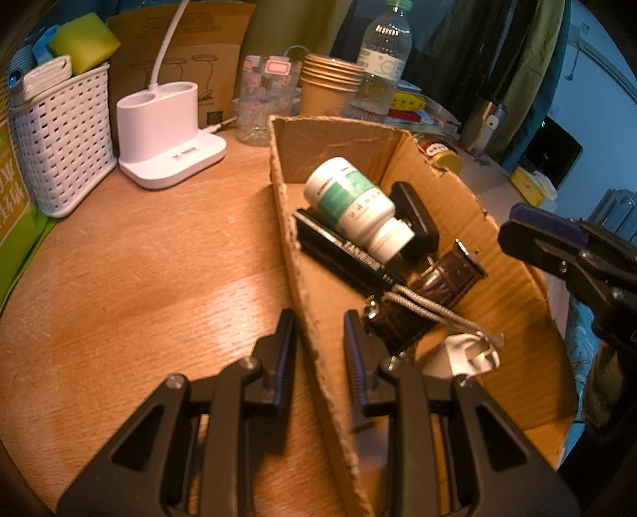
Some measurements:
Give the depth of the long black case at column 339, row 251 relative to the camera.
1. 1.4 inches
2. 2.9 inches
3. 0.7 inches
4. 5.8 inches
4

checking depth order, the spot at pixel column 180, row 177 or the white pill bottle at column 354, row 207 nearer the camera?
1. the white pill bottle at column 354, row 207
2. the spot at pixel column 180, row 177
1

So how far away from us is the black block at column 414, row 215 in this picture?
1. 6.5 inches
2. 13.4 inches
1

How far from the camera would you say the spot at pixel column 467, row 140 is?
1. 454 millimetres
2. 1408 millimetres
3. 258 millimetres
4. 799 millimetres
1

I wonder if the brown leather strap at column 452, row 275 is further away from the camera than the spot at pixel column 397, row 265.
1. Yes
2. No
2

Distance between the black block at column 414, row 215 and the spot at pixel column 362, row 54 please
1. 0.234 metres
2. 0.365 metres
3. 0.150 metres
1

